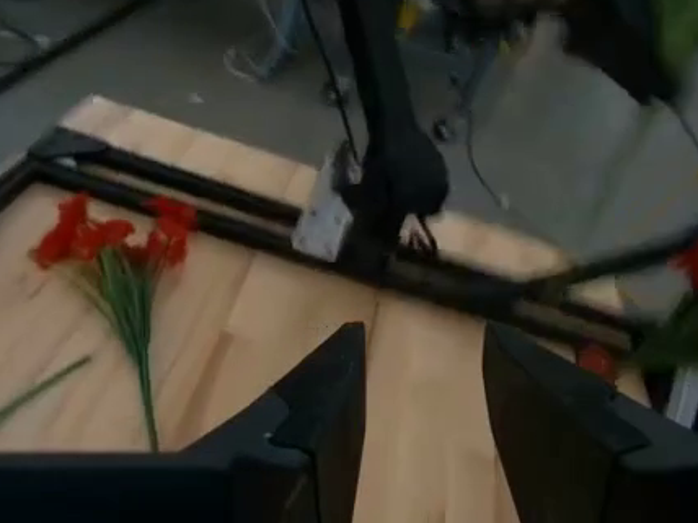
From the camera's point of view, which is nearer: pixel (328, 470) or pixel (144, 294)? pixel (328, 470)
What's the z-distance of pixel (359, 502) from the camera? 42.4 cm
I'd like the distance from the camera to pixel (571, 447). 6.7 cm
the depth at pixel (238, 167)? 68.6 cm
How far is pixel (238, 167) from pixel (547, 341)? 43.7 cm
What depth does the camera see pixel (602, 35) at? 24.1 cm
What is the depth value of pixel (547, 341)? 60.5 cm
